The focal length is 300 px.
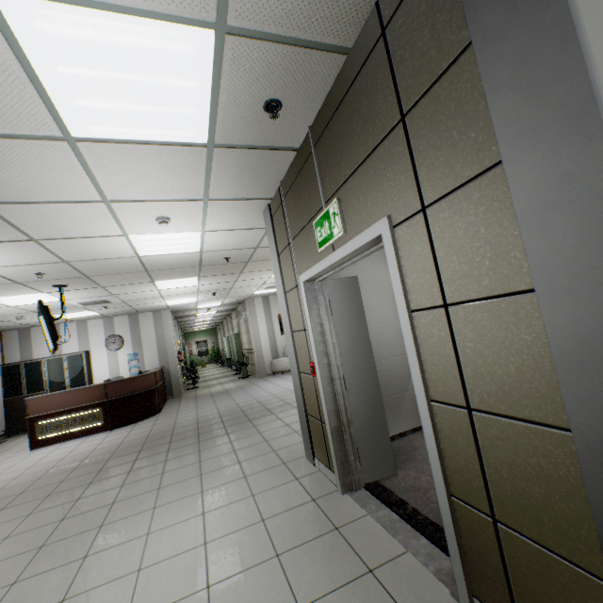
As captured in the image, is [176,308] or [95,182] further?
[176,308]

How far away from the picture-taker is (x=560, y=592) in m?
1.16

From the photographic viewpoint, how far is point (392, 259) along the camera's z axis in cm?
173

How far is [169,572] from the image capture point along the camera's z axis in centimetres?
228

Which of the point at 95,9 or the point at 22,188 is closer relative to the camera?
the point at 95,9

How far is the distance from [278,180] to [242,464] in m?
3.63

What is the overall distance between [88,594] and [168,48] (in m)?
3.69

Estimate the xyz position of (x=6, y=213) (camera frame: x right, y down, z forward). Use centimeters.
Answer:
(-296, -88, 302)

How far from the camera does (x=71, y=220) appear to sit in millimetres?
3406

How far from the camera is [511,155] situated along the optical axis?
1078 mm

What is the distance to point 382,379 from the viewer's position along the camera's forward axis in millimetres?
4148

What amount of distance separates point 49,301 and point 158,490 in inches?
226

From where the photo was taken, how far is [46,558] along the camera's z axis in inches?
108

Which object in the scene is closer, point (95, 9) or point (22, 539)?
point (95, 9)

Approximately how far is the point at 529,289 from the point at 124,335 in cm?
1221

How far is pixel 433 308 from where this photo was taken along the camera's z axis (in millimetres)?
1553

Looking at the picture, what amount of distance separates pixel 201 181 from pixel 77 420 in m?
7.35

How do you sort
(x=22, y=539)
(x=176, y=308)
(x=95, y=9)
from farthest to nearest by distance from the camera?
(x=176, y=308) → (x=22, y=539) → (x=95, y=9)

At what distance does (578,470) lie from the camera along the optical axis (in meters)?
1.04

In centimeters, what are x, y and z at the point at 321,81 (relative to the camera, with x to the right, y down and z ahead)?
(14, -153, 210)

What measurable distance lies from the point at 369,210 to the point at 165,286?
685 cm

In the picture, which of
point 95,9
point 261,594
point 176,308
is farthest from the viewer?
point 176,308

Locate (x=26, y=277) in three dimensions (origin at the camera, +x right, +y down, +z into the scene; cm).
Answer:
(-457, -40, 502)
